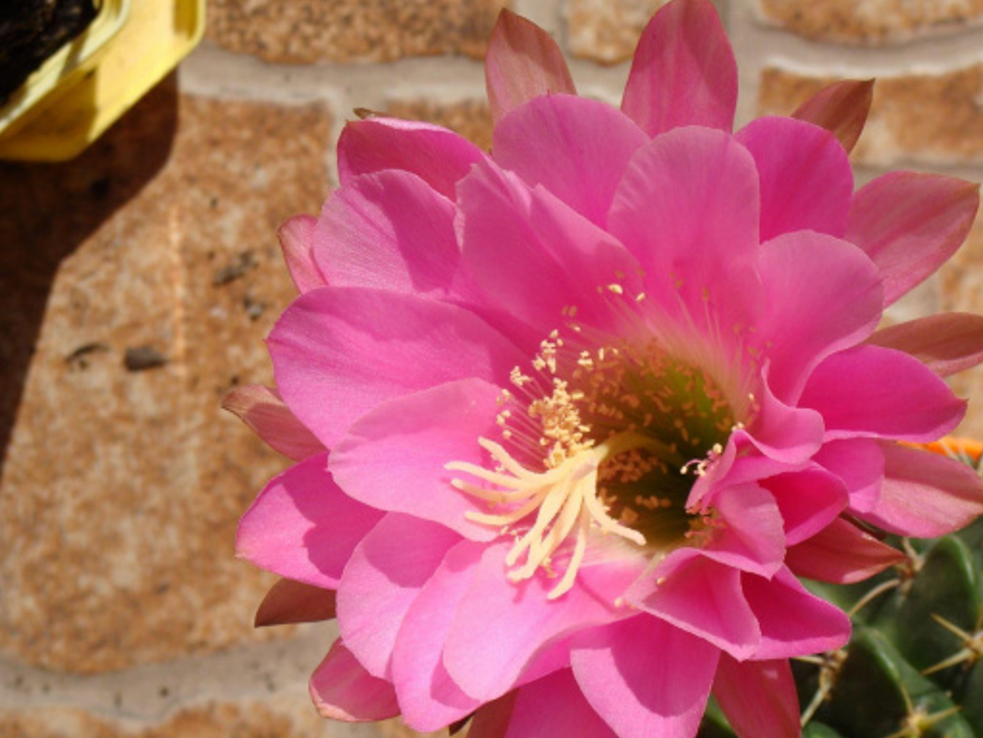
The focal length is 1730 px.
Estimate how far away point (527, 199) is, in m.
0.22
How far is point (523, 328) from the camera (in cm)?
23.8
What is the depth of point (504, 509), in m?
0.24
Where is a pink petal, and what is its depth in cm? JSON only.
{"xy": [376, 353], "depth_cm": 22.6}
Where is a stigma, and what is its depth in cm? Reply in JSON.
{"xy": [548, 503], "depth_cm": 23.3}
